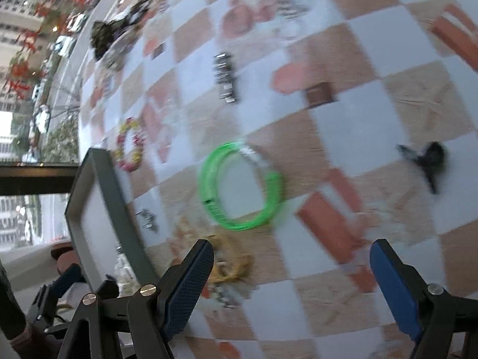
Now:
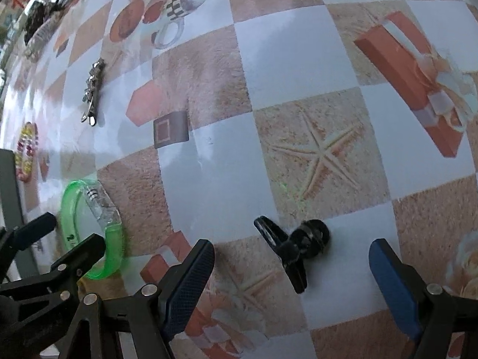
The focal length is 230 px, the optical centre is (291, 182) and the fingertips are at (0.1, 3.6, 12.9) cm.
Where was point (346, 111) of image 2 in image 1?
[437, 75]
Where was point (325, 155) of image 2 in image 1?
[431, 103]
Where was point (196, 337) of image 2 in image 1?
[345, 264]
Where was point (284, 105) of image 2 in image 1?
[398, 74]
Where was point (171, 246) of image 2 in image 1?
[331, 181]
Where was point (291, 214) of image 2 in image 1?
[418, 142]
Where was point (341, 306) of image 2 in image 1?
[458, 210]
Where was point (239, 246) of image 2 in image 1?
[385, 171]
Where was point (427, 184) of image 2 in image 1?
out of view
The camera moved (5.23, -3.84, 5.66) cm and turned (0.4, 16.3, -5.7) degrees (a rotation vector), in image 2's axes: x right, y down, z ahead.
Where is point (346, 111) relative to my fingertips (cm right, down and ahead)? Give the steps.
Match in image 1: (437, 75)
Lens distortion: too large to triangulate
Depth by eye ≈ 12.0 cm
Right of the camera ≈ 3.1 cm
Down from the camera ≈ -3.9 cm
From the fingertips = (right, down, depth) − fingertips = (3.1, -3.9, 12.0) − (0.1, 3.6, 12.9) = (3.0, -7.5, -0.9) cm
Would closing now pinch that exact spot? no
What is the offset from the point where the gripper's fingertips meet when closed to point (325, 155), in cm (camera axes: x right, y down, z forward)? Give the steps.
Match in image 1: (431, 103)
Lens distortion: too large to triangulate
Depth by eye ≈ 12.0 cm
Right of the camera = (x − centre x) × depth ÷ focal length = (325 − 291) × 12.0 ÷ 230 = 1.8 cm
Down from the camera = (y − centre y) × depth ÷ focal length = (155 − 182) × 12.0 ÷ 230 = -1.4 cm
From the fingertips = (right, down, depth) − fingertips = (1.8, -1.4, 12.0) − (0.1, 3.6, 12.9) = (1.7, -5.0, -0.9) cm
Would closing now pinch that exact spot? no
